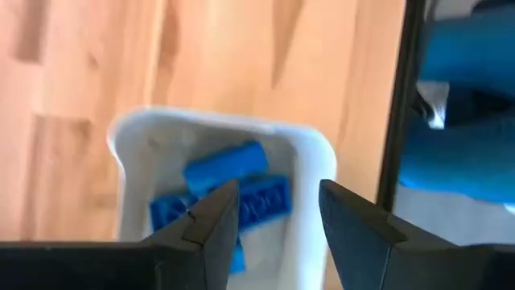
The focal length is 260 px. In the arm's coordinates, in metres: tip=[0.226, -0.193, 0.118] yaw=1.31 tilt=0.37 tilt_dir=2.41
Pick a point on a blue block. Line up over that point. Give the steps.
Blue block: at (236, 162)
Where the gripper would land: (251, 169)
Error right in the image ≈ -0.011 m
Error up in the image ≈ 0.005 m
Image right, in the arm's axes = (cos(yaw), sin(yaw)) = (cos(1.31), sin(1.31)) = (0.258, 0.966)
Image up, in the arm's axes = (-sin(yaw), cos(yaw)) = (-0.966, 0.258)
Move = error right × image right + error up × image up = -0.011 × (0.258, 0.966) + 0.005 × (-0.966, 0.258) = (-0.008, -0.009) m
New position = tip + move = (0.226, -0.193) + (-0.008, -0.009) = (0.218, -0.202) m
Length of the move = √((-0.008)² + (-0.009)²) = 0.012 m
Already lined up (within 0.02 m)? 0.012 < 0.02, so yes
